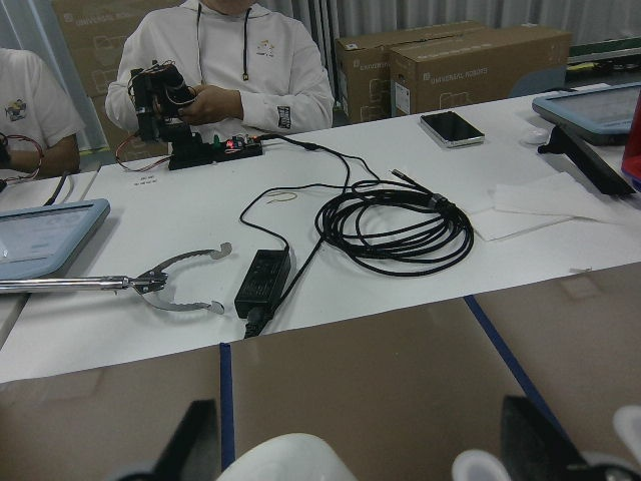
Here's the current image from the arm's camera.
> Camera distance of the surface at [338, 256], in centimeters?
Maybe 66.3 centimeters.
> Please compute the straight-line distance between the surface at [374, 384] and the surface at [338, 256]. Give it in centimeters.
Looks like 29.5 centimeters.
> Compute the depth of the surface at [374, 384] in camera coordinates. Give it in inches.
Its depth is about 15.2 inches.
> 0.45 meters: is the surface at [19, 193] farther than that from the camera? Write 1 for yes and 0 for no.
1
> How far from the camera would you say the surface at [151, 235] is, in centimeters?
The surface at [151, 235] sits about 76.2 centimeters away.
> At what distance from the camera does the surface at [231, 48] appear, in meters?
Roughly 1.229 meters from the viewpoint.
